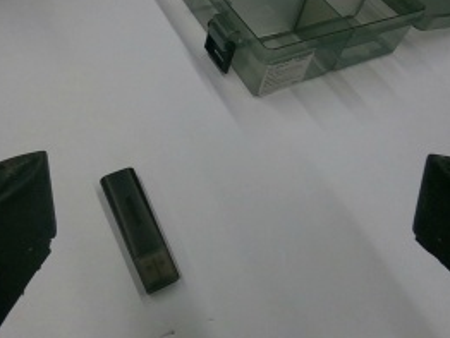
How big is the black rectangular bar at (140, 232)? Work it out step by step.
Physical size ≈ 6.0 cm
Endpoints: (115, 173), (164, 286)
Size in the image = √((164 - 115)² + (286 - 173)²) = 123 px
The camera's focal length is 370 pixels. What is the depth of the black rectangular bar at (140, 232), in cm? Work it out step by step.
Distance = focal length × physical size / size in the image = 370 × 6.0 / 123 = 18.0 cm
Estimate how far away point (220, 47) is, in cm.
23.5
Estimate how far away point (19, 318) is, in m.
0.157
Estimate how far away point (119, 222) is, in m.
0.180
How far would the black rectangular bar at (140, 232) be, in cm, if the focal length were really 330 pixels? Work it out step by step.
Distance = focal length × physical size / size in the image = 330 × 6.0 / 123 = 16.1 cm
